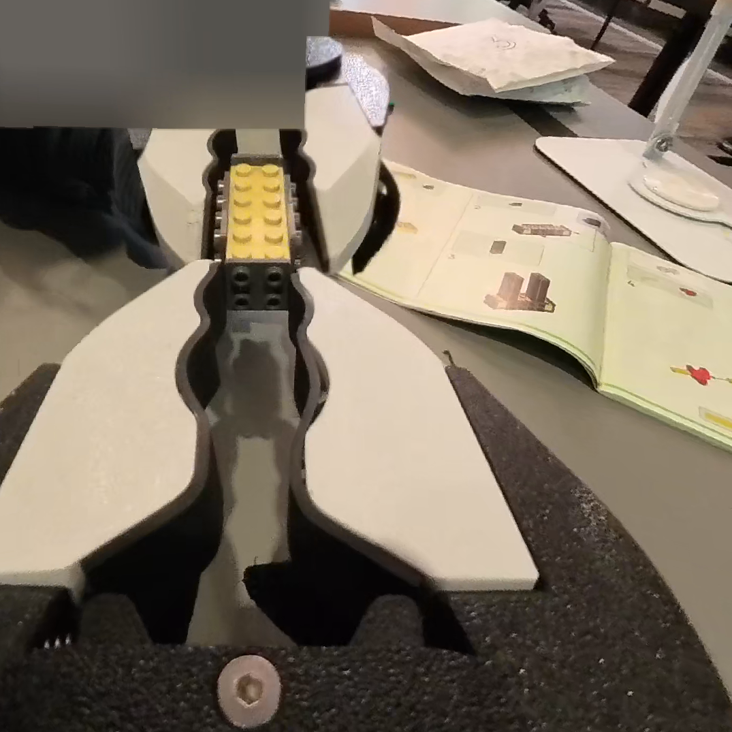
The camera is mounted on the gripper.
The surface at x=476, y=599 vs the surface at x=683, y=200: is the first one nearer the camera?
yes
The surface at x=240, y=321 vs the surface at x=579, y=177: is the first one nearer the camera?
yes
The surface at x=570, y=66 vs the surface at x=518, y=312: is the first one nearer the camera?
no
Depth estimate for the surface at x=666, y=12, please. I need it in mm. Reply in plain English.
The estimated depth of the surface at x=666, y=12 from the camera is 4441 millimeters.
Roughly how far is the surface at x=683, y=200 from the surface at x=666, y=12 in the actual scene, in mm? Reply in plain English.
Going straight from the surface at x=683, y=200 to the surface at x=666, y=12 covers 5074 millimeters.
